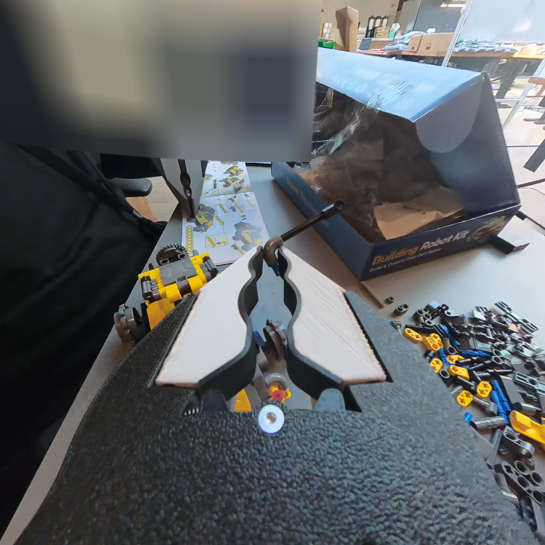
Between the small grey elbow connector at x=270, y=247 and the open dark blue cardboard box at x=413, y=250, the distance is 20.9 centimetres.
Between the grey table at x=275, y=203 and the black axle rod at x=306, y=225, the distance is 27.3 centimetres.
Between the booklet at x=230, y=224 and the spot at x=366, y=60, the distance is 25.2 centimetres.
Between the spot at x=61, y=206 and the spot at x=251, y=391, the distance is 31.3 centimetres.
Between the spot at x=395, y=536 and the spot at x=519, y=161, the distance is 373.5 centimetres.
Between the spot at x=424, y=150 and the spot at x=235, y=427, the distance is 37.4 centimetres.
